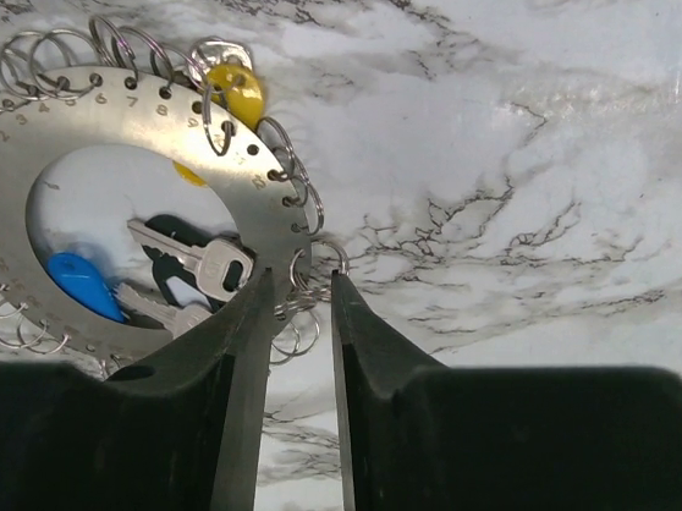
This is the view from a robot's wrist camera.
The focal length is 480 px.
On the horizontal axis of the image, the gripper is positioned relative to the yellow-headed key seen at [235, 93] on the right.
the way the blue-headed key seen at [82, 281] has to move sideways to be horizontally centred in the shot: right.
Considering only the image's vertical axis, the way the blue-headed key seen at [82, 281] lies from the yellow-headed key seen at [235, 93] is down.
